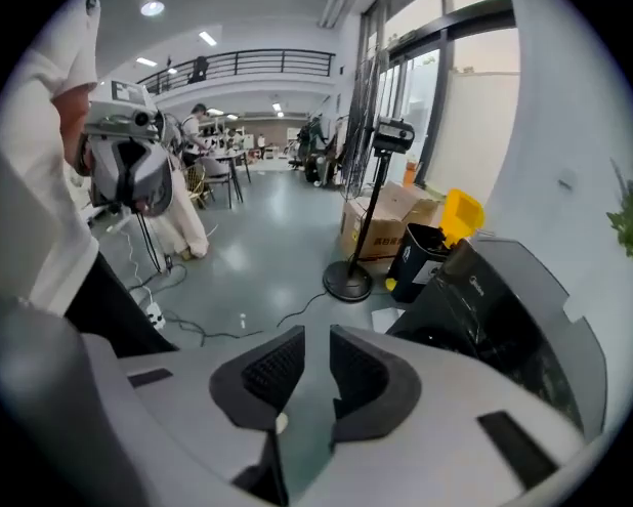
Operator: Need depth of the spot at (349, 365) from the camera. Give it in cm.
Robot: Roughly 8.4 centimeters from the viewpoint.
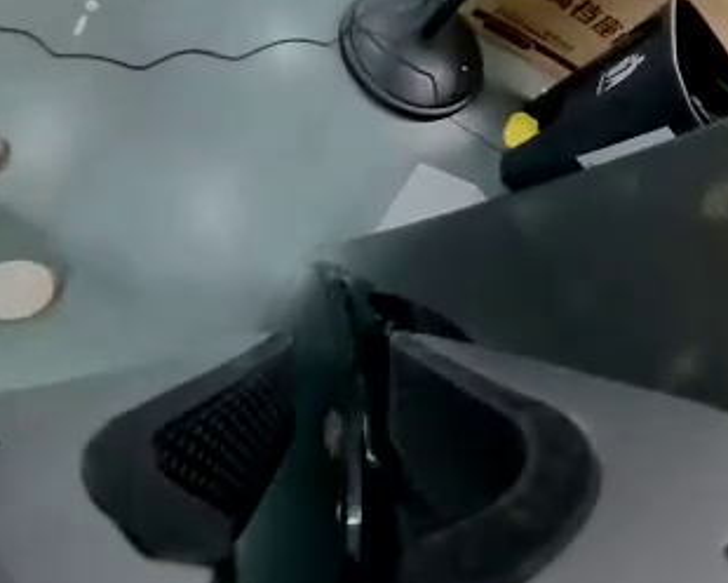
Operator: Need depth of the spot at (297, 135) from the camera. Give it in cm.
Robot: Roughly 71.4 centimeters from the viewpoint.
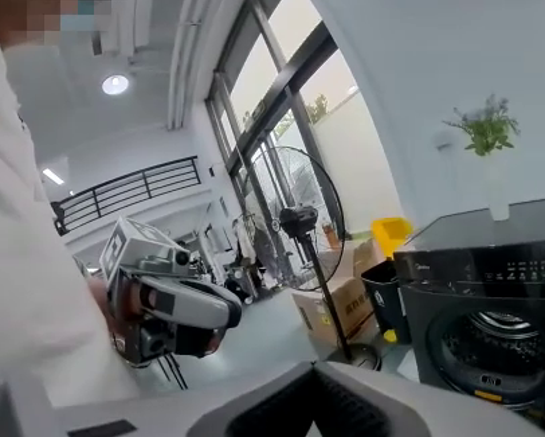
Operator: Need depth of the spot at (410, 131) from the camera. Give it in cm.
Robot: Roughly 106.4 centimeters from the viewpoint.
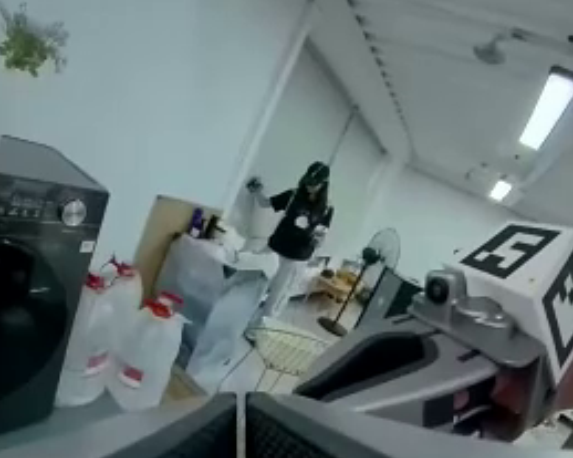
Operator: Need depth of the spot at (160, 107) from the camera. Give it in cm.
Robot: Roughly 162.2 centimeters from the viewpoint.
